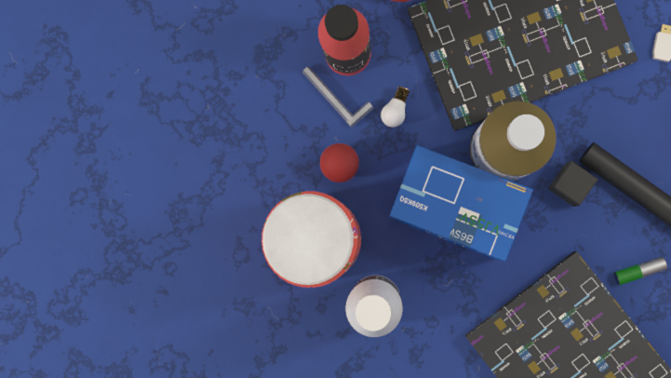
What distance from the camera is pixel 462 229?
32.12 inches

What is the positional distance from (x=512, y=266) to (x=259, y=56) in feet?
1.121

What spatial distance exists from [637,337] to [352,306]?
0.302m

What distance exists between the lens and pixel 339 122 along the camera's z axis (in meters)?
0.910

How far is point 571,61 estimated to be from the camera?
2.906 ft

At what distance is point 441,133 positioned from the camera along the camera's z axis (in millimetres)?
903

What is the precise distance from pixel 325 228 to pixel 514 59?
0.281 m

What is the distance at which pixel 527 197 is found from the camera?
2.670 ft

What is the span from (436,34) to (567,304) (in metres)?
0.303

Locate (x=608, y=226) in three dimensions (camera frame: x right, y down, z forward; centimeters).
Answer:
(27.8, 3.8, 88.8)

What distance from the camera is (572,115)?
0.896 meters

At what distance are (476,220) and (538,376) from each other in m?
0.180

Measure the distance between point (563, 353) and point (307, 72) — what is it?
0.385 metres

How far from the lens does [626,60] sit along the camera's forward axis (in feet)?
2.895

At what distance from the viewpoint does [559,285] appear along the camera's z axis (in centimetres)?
87.0

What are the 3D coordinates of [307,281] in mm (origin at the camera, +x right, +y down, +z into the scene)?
(-24, 81, 767)

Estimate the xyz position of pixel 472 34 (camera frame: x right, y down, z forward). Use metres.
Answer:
(0.140, -0.158, 0.893)

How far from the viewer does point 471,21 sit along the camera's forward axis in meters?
0.894
